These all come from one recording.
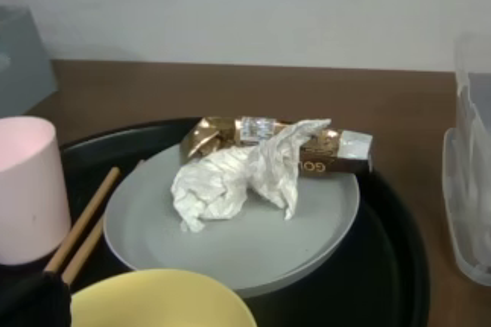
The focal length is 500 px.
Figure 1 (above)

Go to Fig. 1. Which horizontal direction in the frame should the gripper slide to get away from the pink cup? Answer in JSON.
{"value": "right"}
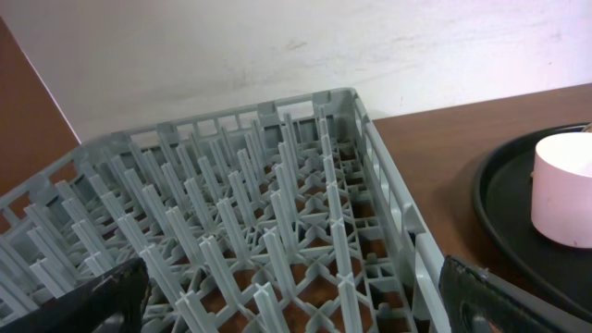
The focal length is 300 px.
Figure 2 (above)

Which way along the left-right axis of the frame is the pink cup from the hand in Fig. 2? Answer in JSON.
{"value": "right"}
